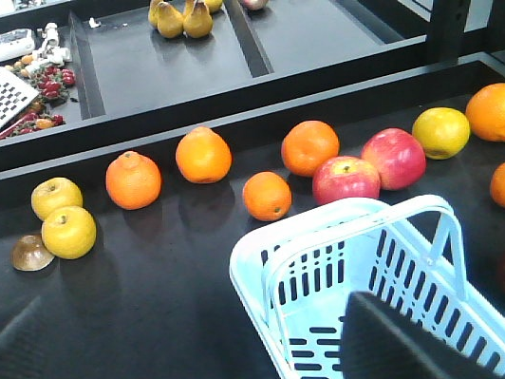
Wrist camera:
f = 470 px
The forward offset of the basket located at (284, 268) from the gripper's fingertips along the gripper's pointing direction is 9 in.
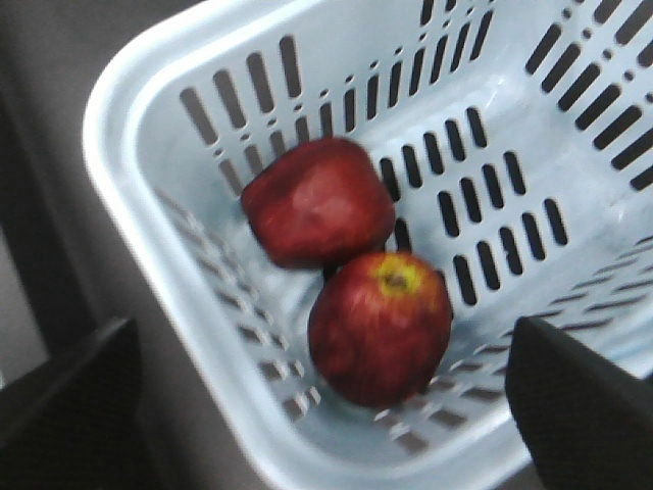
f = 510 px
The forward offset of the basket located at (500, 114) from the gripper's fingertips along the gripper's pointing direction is 10 in.
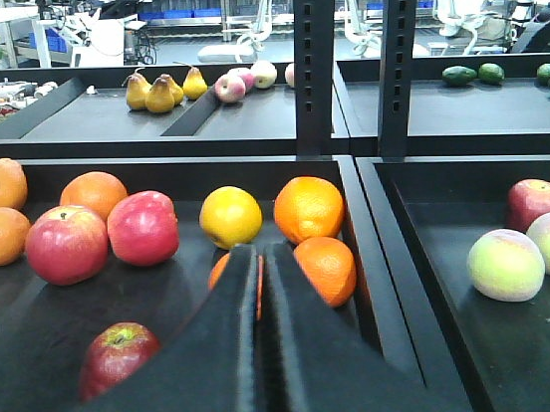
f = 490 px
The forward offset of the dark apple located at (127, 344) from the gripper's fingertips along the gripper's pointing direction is 9 in.
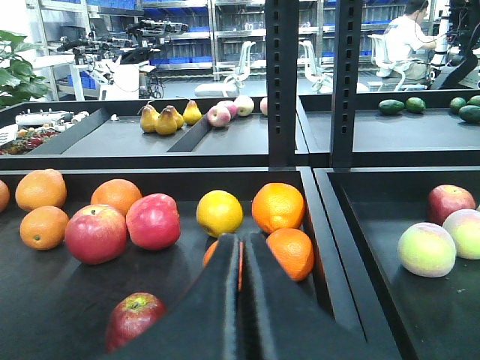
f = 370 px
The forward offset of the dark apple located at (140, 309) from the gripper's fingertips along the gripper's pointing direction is 9 in.
